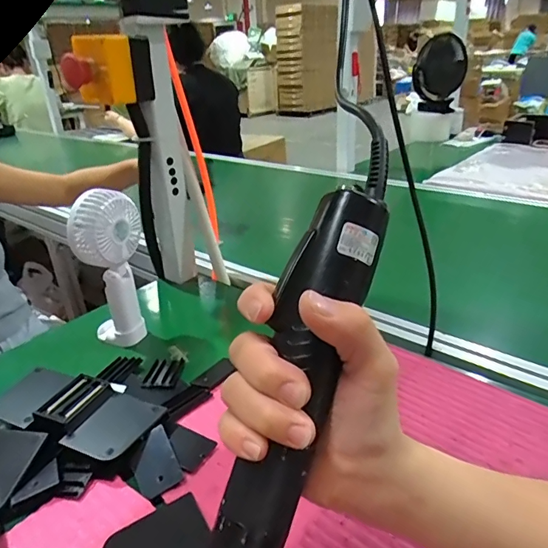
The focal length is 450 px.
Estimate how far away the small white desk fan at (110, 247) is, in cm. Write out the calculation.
Edge pixels: (102, 188), (110, 344)
Actual size ≈ 18.9 cm
Size in pixels = √((110 - 102)² + (344 - 188)²) = 156 px
Depth = focal length × actual size / size in pixels = 450 × 18.9 / 156 = 54.5 cm
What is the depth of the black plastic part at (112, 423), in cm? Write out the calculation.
Edge pixels: (59, 442), (166, 408)
Actual size ≈ 10.2 cm
Size in pixels = √((166 - 59)² + (442 - 408)²) = 112 px
Depth = focal length × actual size / size in pixels = 450 × 10.2 / 112 = 41.0 cm
